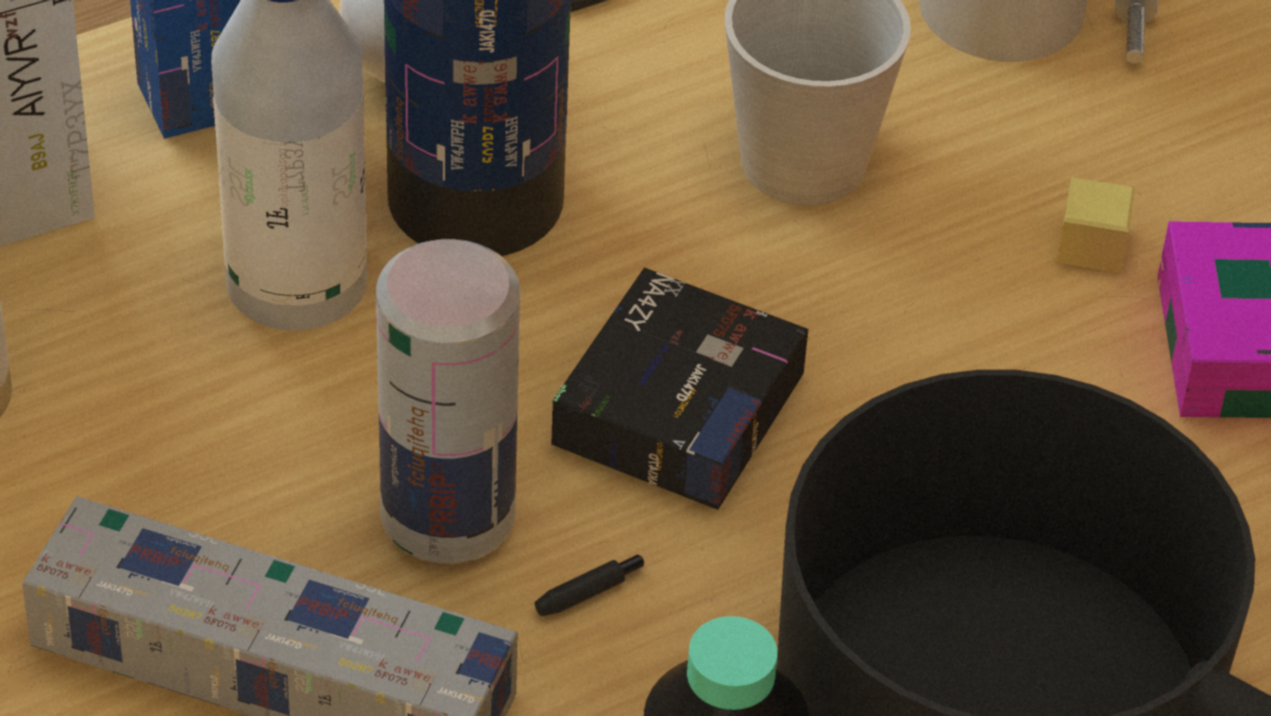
Please report the distance between the lens and the cube at (1096, 224).
A: 1.50 m
B: 0.42 m
C: 0.80 m
D: 2.83 m
-> A
camera to the cup at (808, 118) distance pls
A: 1.49 m
B: 5.06 m
C: 2.75 m
-> A
How much is the distance from the cup at (808, 118) to the box at (679, 387)?
A: 0.33 m
B: 0.14 m
C: 0.50 m
D: 0.21 m
-> B
Depth of the box at (679, 387) from the viewer?
A: 0.95 m
B: 1.43 m
-> B
